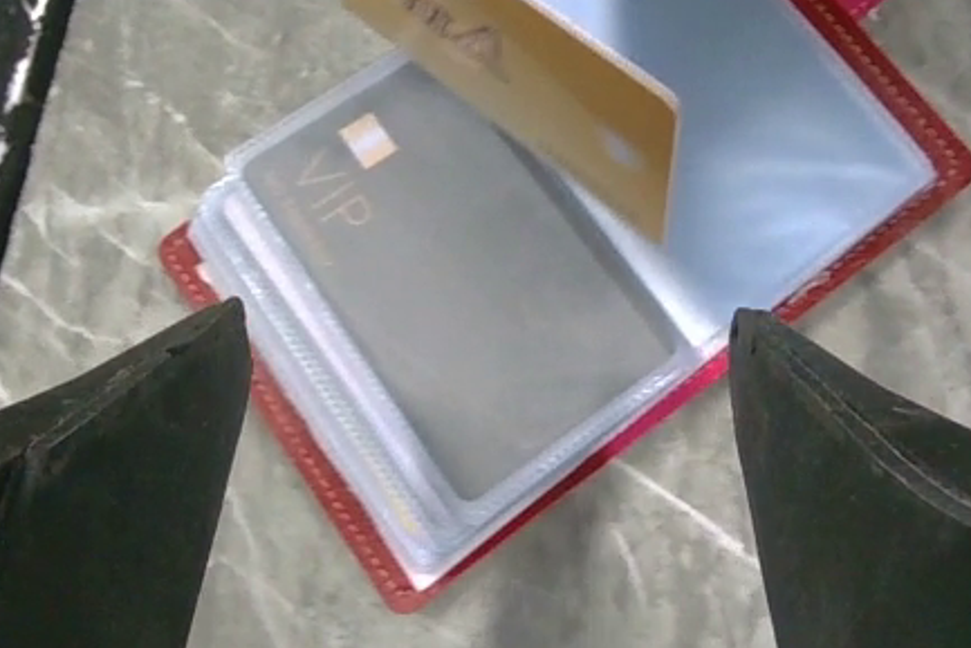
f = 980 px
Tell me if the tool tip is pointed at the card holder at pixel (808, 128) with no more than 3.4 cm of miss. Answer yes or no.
no
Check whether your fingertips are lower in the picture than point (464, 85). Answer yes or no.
yes
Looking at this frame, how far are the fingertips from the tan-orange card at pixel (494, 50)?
4.6 cm
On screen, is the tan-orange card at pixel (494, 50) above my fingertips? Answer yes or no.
yes
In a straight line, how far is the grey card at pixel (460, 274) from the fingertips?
5.4 cm
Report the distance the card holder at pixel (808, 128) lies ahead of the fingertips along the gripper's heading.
5.9 cm
